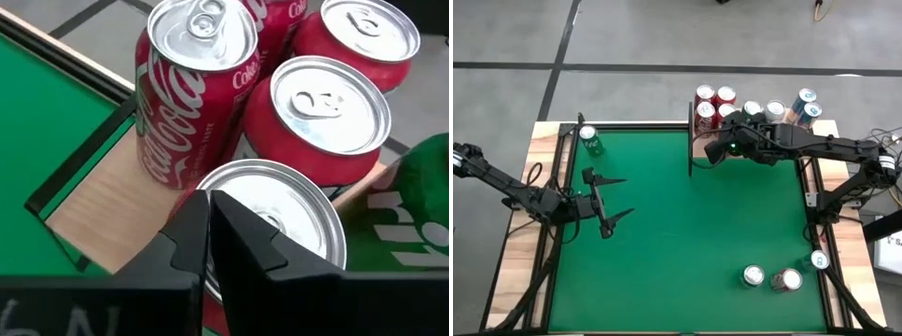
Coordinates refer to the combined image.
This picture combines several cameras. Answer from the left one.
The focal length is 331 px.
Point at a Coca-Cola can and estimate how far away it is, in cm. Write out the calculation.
Position in the image: (190, 83)
Opposite edges: (136, 62), (237, 109)
Size in pixels = sqrt((237 - 136)**2 + (109 - 62)**2) = 111 px
Real size ~ 5.4 cm
Distance = focal length * real size / size in pixels = 331 * 5.4 / 111 = 16.1 cm
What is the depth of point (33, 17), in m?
1.696
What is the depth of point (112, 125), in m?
0.226
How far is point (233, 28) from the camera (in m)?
0.154
